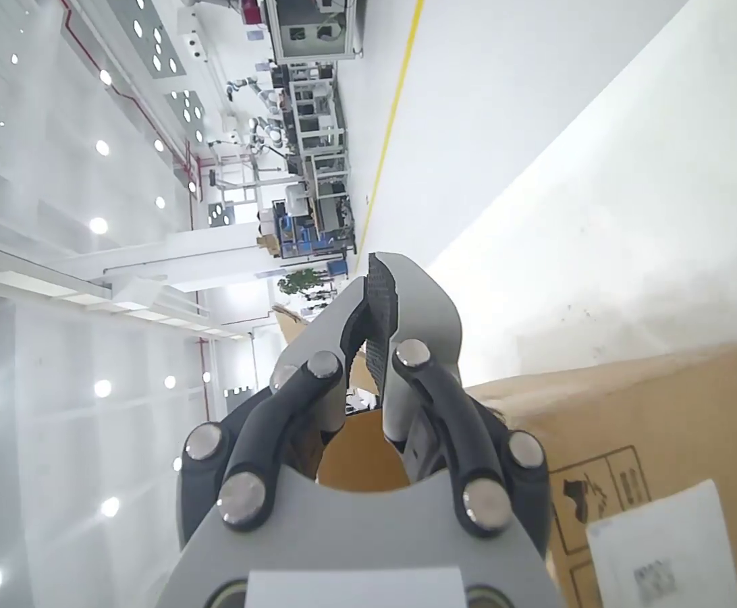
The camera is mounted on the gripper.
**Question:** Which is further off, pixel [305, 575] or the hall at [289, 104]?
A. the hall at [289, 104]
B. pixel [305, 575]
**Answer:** A

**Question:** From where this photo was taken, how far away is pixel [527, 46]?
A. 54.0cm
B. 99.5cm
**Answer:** B

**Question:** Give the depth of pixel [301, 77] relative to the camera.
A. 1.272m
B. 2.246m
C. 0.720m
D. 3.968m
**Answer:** D

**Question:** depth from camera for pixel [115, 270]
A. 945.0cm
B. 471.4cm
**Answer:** B

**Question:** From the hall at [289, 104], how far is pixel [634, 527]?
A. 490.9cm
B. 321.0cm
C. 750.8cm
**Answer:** A

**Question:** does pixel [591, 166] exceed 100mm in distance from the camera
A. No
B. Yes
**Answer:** B

